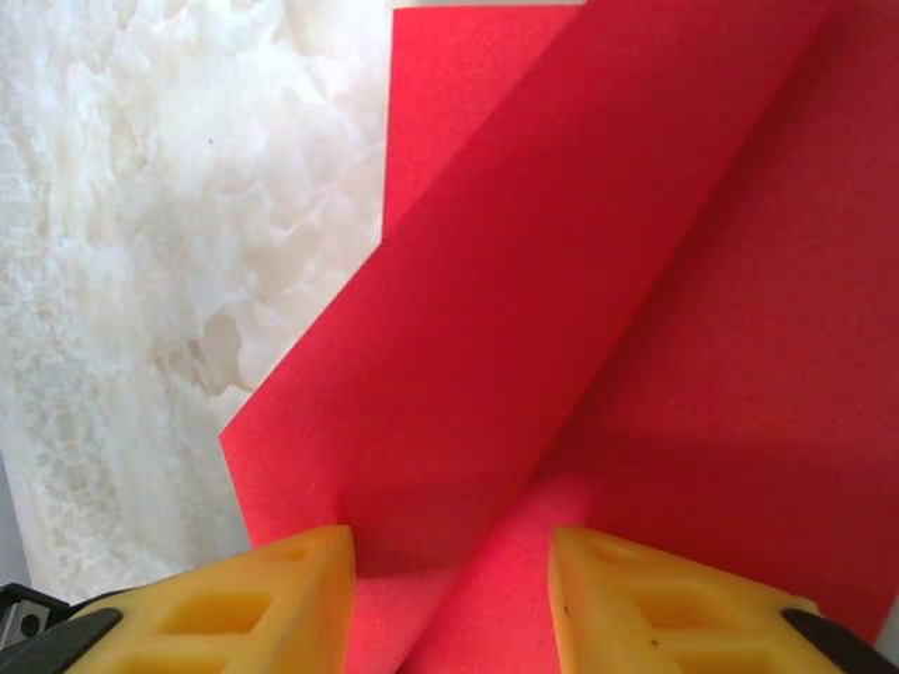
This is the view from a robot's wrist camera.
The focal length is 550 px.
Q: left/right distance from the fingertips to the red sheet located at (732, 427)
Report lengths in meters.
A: Right: 0.04 meters.
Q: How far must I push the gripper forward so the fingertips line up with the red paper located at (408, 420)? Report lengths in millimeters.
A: 14 millimeters.
